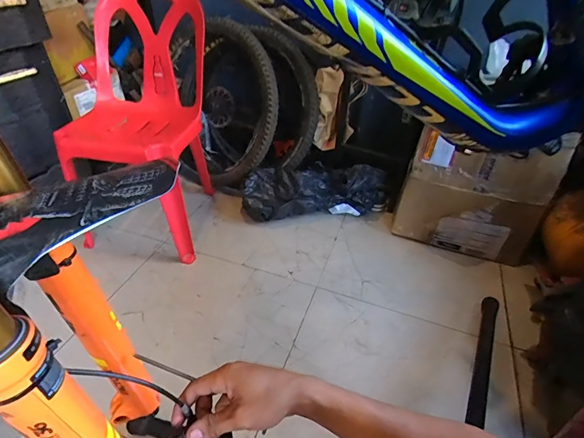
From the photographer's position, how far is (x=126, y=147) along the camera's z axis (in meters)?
1.056

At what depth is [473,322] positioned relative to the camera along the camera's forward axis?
43.75 inches

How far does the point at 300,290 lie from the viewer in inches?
46.79

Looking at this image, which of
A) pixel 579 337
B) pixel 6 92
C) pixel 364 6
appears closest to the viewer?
pixel 364 6

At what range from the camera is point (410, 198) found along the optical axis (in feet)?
4.441

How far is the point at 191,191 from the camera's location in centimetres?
171.6

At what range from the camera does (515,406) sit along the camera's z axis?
2.967 ft

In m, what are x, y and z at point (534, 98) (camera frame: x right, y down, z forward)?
(0.278, -0.137, 0.413)

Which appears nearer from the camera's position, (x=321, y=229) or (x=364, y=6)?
(x=364, y=6)

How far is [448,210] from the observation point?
4.281ft

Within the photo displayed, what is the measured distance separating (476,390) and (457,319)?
0.227 metres

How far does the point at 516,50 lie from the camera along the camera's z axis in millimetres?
447

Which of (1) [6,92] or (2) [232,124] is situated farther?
(2) [232,124]

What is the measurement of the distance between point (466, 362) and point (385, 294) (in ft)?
0.976

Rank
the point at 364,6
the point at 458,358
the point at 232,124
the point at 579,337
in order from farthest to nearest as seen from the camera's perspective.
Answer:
the point at 232,124
the point at 458,358
the point at 579,337
the point at 364,6

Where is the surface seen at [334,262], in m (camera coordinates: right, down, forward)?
(0.153, 0.160, 1.307)

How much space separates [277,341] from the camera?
1.025 m

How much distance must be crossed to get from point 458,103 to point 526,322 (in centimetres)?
104.1

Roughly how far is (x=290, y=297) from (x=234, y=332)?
211mm

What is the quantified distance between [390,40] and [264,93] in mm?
1203

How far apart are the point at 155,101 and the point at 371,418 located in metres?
1.277

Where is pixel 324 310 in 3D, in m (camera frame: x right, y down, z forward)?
(0.103, 0.287, 1.123)

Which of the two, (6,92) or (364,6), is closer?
(364,6)
